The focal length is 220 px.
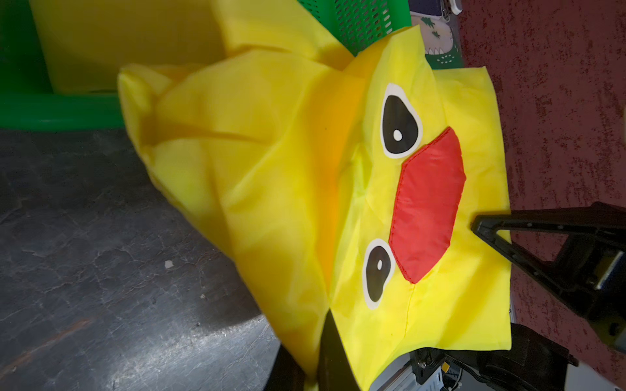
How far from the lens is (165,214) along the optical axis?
0.679ft

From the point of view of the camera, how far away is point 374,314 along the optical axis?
0.504 feet

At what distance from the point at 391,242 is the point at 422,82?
0.120 metres

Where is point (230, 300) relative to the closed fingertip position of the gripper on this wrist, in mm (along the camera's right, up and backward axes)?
(-85, -54, -135)

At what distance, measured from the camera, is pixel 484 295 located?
203 millimetres

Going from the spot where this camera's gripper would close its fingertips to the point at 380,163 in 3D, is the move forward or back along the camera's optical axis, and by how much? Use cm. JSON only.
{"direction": "forward", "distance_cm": 5.8}

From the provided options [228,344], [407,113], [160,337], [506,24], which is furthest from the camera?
[506,24]

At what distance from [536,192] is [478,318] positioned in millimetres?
484

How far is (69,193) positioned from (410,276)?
0.946ft

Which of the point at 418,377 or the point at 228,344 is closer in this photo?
the point at 228,344

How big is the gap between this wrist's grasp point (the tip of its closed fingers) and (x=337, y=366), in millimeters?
34

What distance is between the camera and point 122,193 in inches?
7.56

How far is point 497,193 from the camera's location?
7.61 inches

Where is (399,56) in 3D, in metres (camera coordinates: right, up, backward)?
(0.058, 0.085, -0.145)

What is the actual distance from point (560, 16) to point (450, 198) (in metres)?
0.552

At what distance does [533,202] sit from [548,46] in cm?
31.1

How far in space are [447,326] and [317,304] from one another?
206 mm

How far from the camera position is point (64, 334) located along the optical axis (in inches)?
6.65

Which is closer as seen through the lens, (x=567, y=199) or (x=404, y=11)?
(x=404, y=11)

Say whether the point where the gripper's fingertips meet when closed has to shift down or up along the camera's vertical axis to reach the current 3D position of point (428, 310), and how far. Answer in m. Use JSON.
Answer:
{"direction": "down", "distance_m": 0.048}

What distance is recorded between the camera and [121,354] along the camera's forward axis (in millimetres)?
185

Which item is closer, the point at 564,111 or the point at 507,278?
the point at 507,278

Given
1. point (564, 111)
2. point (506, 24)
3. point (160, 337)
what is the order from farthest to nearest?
point (506, 24), point (564, 111), point (160, 337)

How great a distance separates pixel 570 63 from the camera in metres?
0.432

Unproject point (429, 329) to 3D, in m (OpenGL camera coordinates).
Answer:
(0.111, -0.118, -0.203)

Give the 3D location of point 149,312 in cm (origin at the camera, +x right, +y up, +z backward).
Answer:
(-14.5, -9.9, -19.6)

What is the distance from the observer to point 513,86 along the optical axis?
50.7 cm
